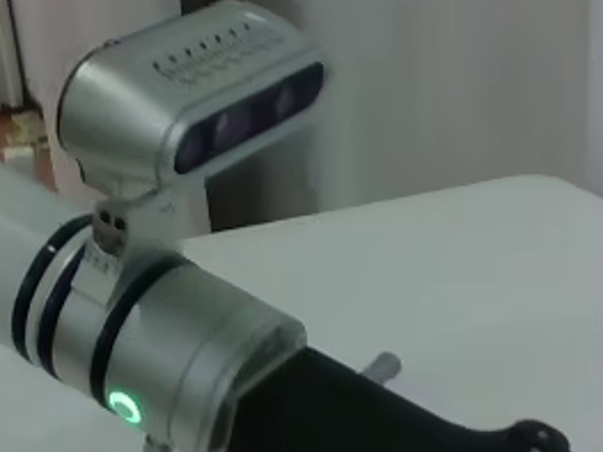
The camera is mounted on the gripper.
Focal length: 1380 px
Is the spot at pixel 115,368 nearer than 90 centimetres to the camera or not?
Yes.
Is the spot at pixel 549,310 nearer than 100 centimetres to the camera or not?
Yes.
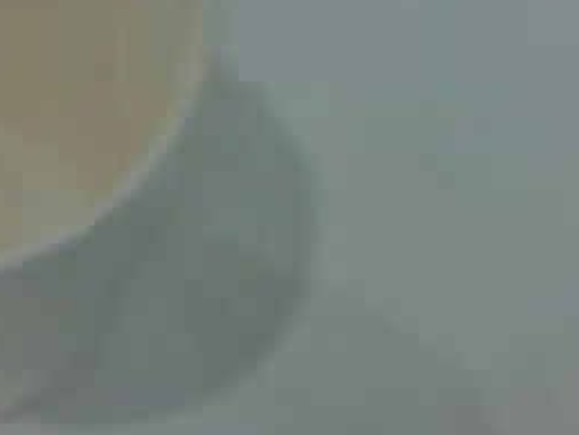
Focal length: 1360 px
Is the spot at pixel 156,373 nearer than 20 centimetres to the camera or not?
No.
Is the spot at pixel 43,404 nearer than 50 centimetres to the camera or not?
Yes.
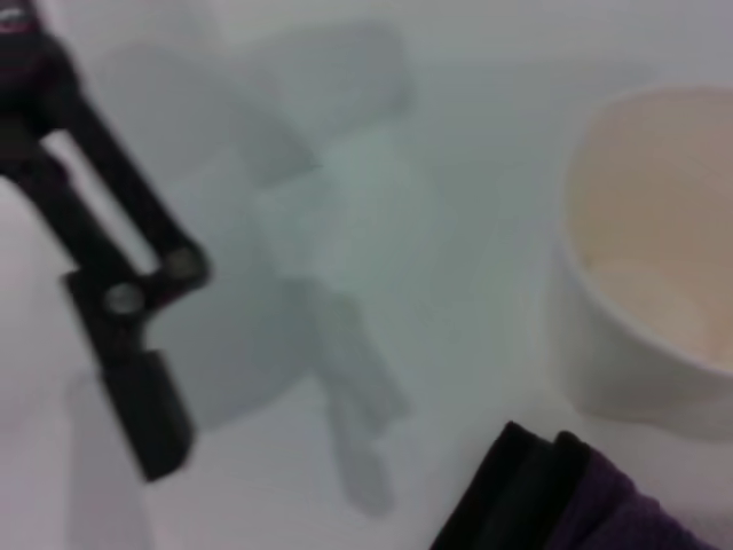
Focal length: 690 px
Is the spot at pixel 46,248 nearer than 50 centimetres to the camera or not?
Yes.
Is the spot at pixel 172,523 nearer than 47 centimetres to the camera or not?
Yes.
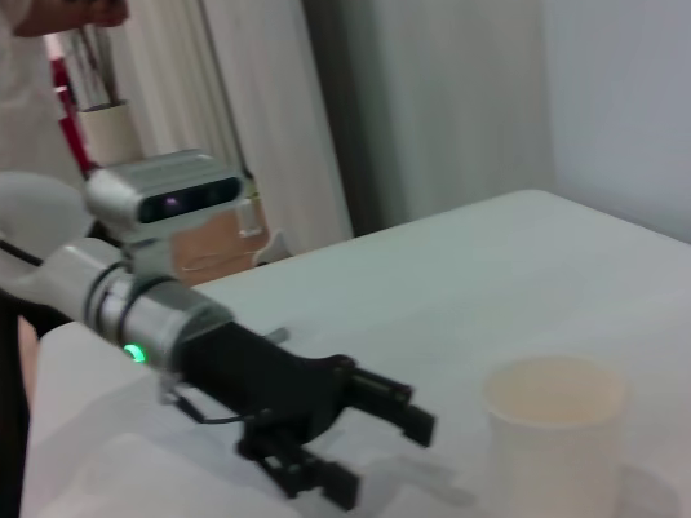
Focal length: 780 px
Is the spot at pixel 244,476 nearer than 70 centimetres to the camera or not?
Yes.
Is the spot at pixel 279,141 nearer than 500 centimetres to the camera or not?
Yes.
